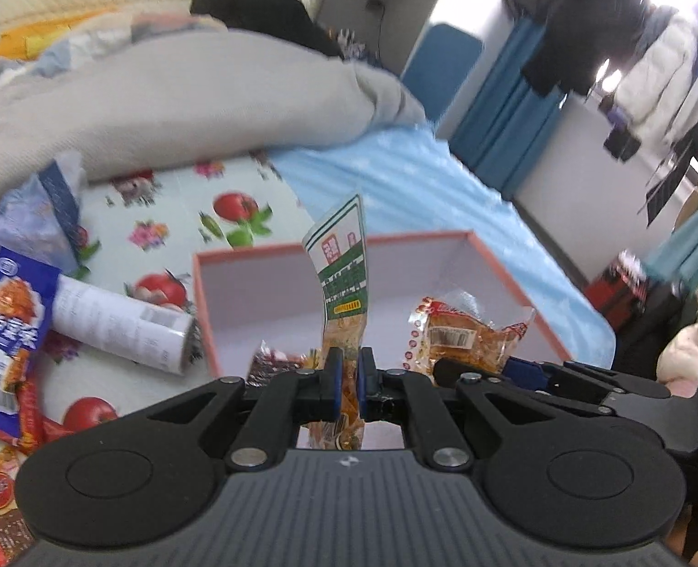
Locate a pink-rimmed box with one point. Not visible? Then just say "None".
(271, 301)
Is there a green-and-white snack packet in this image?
Yes.
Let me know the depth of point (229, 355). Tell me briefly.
It's roughly 32.9 centimetres from the lens.
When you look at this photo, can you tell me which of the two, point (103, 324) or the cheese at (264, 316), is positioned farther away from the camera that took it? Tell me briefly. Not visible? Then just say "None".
None
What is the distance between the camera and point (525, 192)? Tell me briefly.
I'd estimate 210.5 centimetres.
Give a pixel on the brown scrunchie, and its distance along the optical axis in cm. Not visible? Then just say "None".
None
